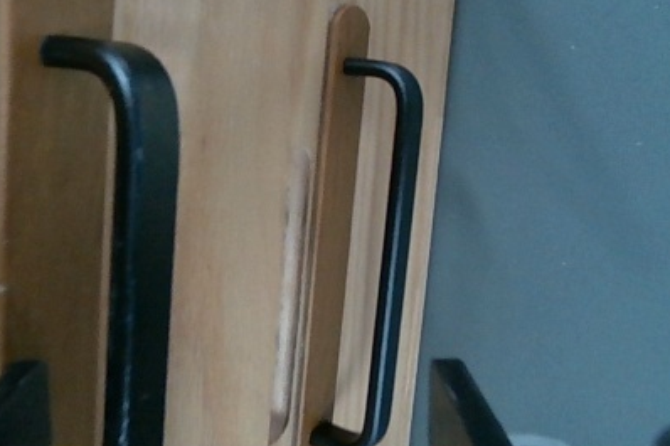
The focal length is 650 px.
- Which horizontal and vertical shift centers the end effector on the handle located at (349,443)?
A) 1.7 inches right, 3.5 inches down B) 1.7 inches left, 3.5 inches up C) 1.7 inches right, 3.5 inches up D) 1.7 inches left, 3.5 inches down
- A) 1.7 inches right, 3.5 inches down
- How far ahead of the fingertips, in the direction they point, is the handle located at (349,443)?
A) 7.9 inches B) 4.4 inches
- B) 4.4 inches
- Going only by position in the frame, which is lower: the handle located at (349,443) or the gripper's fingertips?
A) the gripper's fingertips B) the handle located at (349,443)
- B) the handle located at (349,443)
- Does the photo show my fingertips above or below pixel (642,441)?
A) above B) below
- A) above
